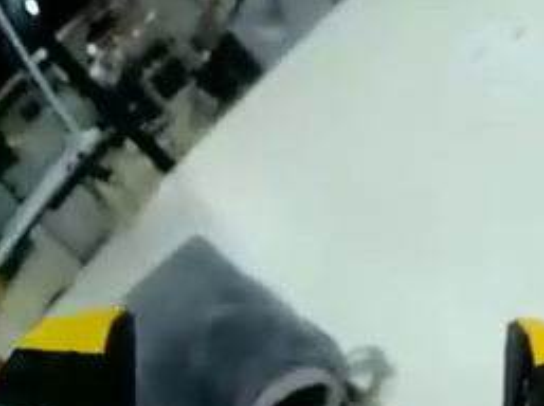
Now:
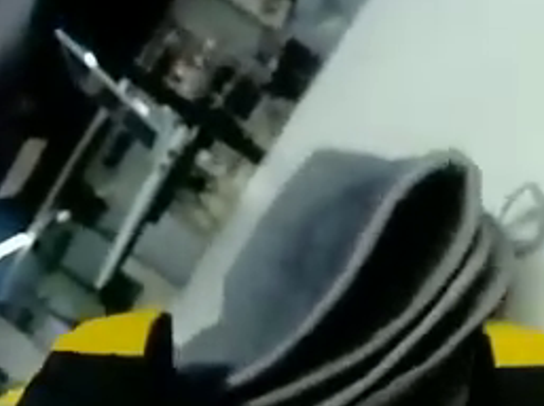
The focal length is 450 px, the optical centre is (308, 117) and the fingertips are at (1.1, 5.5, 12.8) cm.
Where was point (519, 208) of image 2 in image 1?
[360, 357]
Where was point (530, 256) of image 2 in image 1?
[365, 401]
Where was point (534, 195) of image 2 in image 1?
[374, 354]
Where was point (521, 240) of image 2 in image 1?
[359, 386]
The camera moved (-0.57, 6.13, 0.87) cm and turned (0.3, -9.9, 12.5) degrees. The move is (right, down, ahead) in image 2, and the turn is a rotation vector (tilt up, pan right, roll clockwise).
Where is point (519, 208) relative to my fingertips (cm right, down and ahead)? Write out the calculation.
Match in image 1: (360, 357)
Lens distortion: too large to triangulate
Depth by eye ≈ 16.8 cm
Right of the camera ≈ 8.7 cm
Down from the camera ≈ 3.7 cm
Offset = (right, down, depth) - fingertips = (8.7, 3.7, 16.8) - (1.1, 5.5, 12.8) = (7.6, -1.8, 4.0) cm
Between the fingers? no
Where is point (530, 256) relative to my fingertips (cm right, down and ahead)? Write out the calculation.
Match in image 1: (365, 401)
Lens distortion: too large to triangulate
Depth by eye ≈ 14.7 cm
Right of the camera ≈ 8.2 cm
Down from the camera ≈ 5.2 cm
Offset = (right, down, depth) - fingertips = (8.2, 5.2, 14.7) - (1.1, 5.5, 12.8) = (7.1, -0.3, 1.9) cm
Between the fingers? no
